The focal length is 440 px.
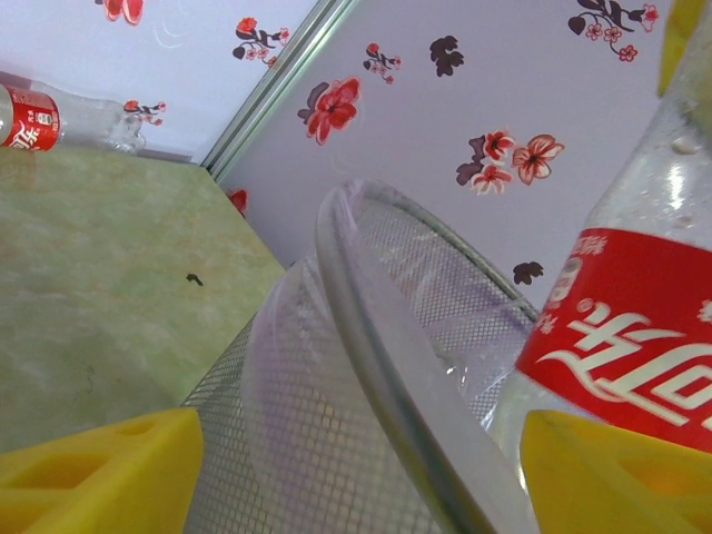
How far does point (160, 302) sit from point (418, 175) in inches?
16.02

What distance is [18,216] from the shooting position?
408mm

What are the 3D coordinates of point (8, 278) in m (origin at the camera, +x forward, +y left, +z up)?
(0.360, 0.290, -0.010)

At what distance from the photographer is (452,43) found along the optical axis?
0.629 meters

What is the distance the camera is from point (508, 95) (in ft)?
1.993

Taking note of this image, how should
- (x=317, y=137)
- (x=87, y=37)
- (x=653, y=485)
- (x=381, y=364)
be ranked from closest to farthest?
(x=653, y=485) → (x=381, y=364) → (x=87, y=37) → (x=317, y=137)

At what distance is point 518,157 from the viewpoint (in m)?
0.611

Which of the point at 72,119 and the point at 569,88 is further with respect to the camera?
the point at 569,88

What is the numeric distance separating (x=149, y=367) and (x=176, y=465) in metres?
0.353

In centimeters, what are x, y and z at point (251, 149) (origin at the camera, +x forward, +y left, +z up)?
(77.8, 18.6, 20.9)

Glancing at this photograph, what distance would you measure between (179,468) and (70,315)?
1.185 ft

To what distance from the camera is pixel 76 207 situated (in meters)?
0.468

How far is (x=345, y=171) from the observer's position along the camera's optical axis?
71.3 centimetres

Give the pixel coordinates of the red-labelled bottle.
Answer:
(634, 355)

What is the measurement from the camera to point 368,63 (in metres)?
0.679

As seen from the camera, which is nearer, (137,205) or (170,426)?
(170,426)

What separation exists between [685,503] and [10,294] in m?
0.439

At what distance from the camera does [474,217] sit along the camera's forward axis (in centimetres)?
64.2
